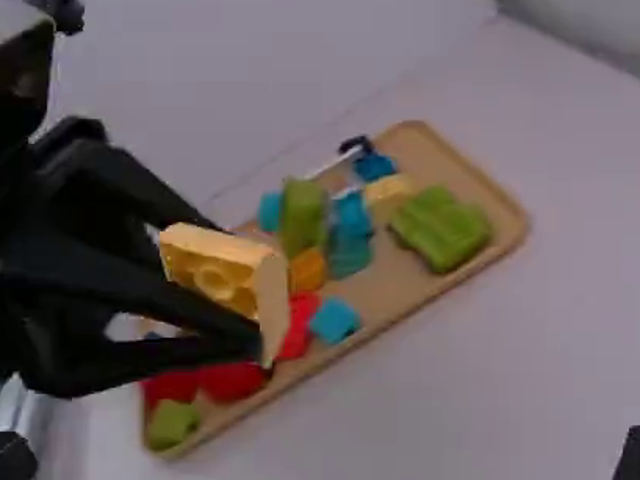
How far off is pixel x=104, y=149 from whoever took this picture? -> 21.5 centimetres, roughly.
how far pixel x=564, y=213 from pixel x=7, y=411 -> About 58.0 centimetres, straight-line.
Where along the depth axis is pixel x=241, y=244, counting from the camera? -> Looks like 18.0 centimetres.
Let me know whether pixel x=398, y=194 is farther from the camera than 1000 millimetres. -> no
